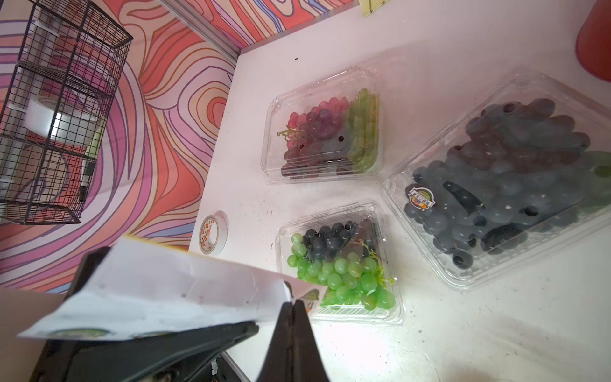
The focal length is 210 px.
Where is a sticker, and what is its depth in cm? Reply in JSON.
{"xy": [421, 195], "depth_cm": 22.4}
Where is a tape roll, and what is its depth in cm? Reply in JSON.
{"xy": [213, 229], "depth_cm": 54.9}
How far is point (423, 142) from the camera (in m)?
0.298
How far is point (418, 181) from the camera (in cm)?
23.2
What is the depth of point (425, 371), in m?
0.249
